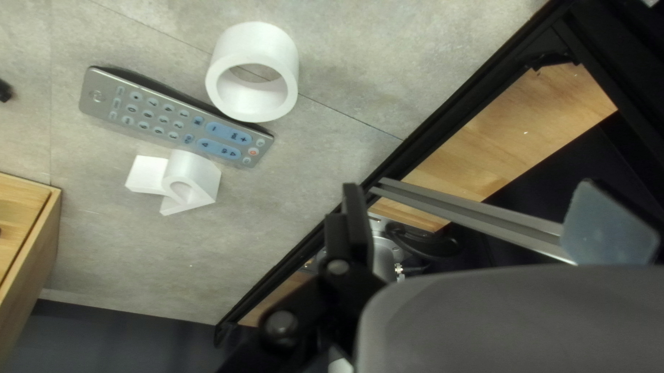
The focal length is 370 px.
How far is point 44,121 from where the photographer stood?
0.341 metres

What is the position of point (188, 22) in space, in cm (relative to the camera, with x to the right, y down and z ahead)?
(-10.2, -12.5, 27.0)

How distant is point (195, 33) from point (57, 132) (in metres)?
0.184

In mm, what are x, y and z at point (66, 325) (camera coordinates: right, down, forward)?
(-532, 267, 756)

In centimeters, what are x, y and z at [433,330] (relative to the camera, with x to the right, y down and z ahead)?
(2.1, 2.7, 7.4)

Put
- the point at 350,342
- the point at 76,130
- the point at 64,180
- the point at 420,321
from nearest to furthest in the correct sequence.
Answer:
the point at 420,321 → the point at 350,342 → the point at 76,130 → the point at 64,180

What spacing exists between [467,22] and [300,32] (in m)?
0.124

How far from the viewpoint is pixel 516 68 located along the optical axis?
28.7 cm

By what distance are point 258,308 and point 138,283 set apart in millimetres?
209

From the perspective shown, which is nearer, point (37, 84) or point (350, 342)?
point (350, 342)

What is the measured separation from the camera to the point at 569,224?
0.503 feet

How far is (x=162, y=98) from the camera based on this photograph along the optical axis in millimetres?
293

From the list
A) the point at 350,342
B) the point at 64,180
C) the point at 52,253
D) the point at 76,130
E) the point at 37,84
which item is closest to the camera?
the point at 350,342

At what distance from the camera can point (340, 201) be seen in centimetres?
44.9

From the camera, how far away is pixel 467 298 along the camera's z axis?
8.0cm

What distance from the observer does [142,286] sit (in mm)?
628

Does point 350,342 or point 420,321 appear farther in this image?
point 350,342

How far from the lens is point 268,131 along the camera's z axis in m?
0.355

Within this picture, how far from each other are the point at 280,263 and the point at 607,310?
51.4 centimetres

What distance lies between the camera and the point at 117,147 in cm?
36.9

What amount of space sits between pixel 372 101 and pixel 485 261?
265 millimetres

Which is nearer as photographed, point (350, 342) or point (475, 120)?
point (350, 342)

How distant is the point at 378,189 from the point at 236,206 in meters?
0.178
